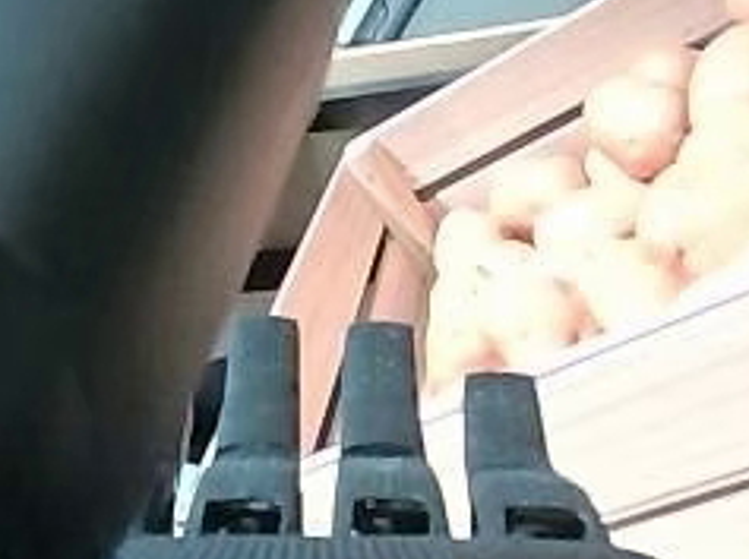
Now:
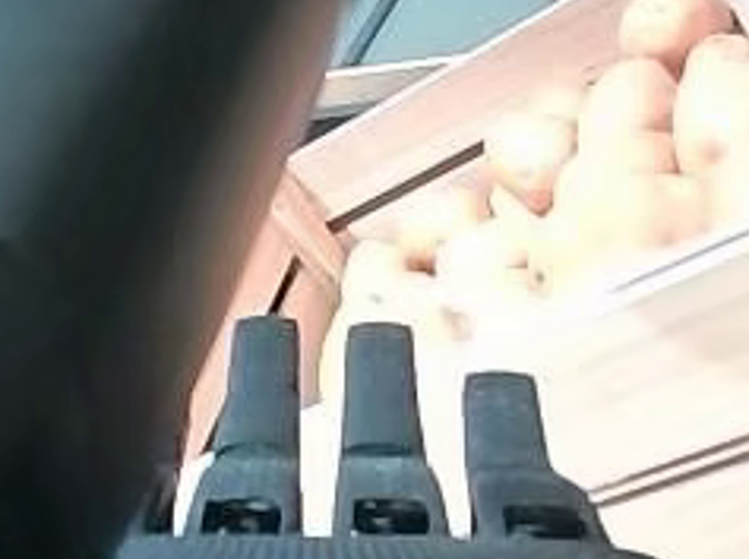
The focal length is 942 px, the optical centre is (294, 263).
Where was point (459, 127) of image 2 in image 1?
[554, 94]
